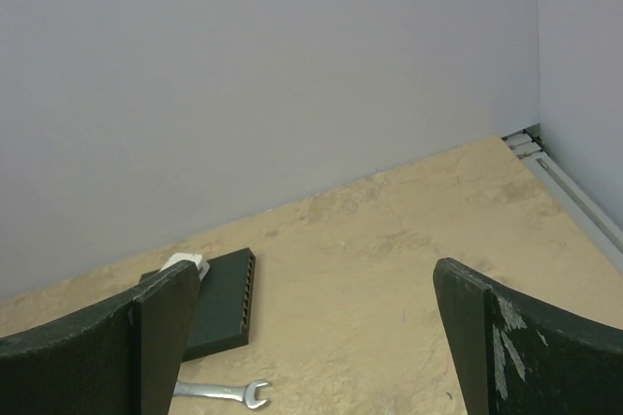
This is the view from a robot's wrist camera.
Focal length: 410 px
sideways move to the silver wrench ... 9 centimetres left
fingers to the silver wrench forward along the tool axis ... 8 centimetres
